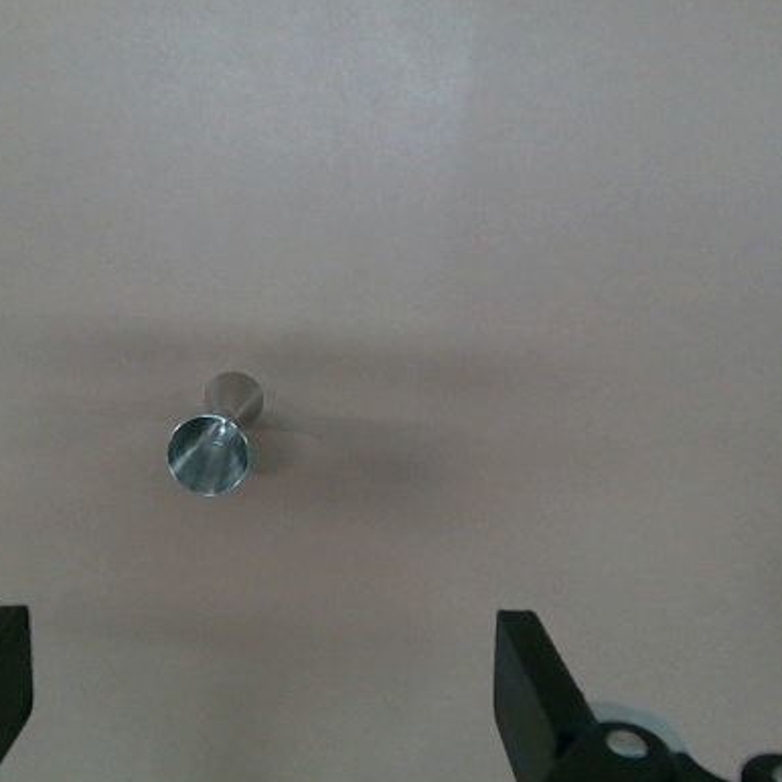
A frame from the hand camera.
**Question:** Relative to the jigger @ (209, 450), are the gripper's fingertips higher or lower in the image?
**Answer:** lower

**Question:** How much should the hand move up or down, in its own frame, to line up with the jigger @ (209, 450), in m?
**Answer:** down: 0.031m

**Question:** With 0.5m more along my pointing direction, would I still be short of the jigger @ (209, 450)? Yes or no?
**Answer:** no

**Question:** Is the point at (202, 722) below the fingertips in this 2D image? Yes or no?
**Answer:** yes

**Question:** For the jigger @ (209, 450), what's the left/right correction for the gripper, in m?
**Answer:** left: 0.051m

